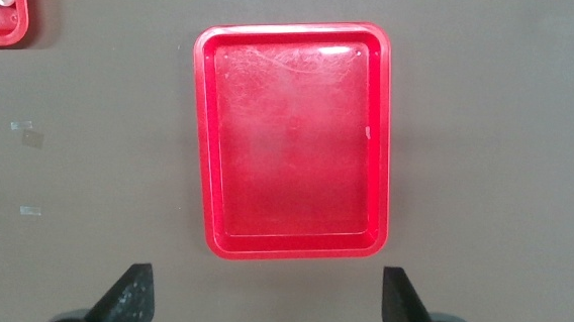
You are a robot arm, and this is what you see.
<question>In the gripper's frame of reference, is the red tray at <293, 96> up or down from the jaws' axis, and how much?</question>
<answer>Move the gripper 6.5 cm up.</answer>
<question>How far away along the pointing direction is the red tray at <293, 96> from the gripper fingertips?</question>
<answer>Close to 41.0 cm.</answer>
